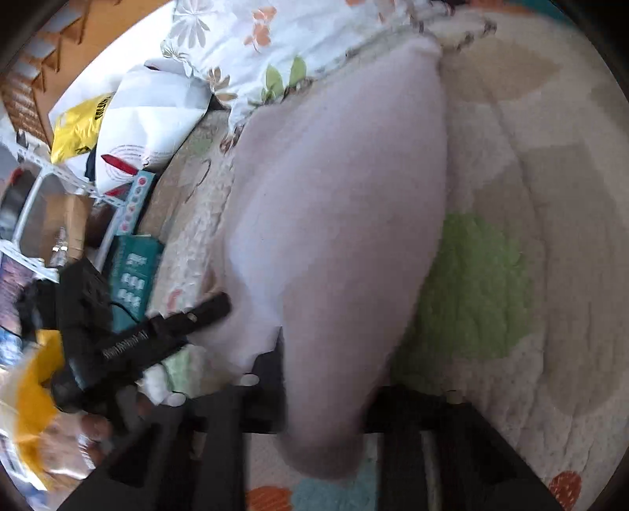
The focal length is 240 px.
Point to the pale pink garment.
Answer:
[337, 196]

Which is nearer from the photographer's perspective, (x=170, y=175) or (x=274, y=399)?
(x=274, y=399)

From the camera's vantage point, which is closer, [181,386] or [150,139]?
[181,386]

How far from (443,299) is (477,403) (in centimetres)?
4.6

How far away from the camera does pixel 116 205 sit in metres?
0.697

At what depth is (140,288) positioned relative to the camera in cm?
43.1

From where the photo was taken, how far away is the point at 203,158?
51.6 centimetres

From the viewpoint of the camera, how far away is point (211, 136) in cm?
56.9

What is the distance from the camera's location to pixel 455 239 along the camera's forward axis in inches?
3.69

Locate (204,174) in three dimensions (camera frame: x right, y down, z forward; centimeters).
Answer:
(-22.4, -20.2, 44.5)

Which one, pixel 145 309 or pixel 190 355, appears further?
pixel 145 309

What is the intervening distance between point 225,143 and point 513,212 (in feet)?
1.593

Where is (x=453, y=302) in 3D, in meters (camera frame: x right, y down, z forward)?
(0.059, 0.013, 0.086)

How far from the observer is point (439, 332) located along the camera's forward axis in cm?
8.7

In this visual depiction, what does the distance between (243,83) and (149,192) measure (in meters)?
0.444

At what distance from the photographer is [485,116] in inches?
3.51

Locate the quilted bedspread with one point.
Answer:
(531, 157)

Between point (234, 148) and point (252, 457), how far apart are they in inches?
17.23

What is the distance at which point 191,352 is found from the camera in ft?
0.788
